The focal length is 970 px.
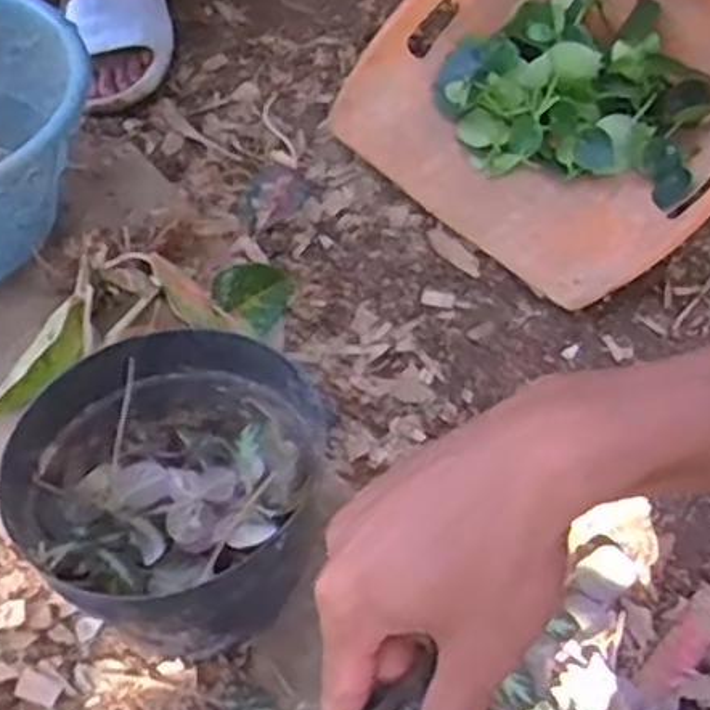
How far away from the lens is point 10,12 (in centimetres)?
99.8

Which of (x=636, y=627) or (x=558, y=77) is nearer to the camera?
(x=636, y=627)

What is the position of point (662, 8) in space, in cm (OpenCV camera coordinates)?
(34.9, -39.2, 106.5)

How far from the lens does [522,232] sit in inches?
39.63

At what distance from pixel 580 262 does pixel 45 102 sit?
1.910 ft

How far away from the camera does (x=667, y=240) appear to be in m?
0.948

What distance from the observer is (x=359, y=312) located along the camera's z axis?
3.161 feet

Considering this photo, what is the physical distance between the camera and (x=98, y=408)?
2.514 ft

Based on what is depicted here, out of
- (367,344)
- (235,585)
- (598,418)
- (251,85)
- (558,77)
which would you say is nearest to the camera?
(598,418)

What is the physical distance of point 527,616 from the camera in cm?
34.3

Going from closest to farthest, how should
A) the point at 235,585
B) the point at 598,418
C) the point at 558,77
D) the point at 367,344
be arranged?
the point at 598,418 → the point at 235,585 → the point at 367,344 → the point at 558,77

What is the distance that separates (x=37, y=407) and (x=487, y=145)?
1.851 ft

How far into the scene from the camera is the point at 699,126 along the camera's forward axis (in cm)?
101.4

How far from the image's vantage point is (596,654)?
748mm

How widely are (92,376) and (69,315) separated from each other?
19.4 centimetres

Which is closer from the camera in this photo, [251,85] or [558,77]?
[558,77]

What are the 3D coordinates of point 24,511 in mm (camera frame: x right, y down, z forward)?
(-231, 108, 703)

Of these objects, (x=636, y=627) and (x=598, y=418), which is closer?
(x=598, y=418)

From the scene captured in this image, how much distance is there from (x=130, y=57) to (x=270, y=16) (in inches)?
7.81

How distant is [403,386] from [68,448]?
0.308 m

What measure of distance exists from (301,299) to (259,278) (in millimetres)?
46

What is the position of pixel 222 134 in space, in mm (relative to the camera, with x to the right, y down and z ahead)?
(-157, -262, 1135)

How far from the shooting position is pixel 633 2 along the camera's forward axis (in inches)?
42.59
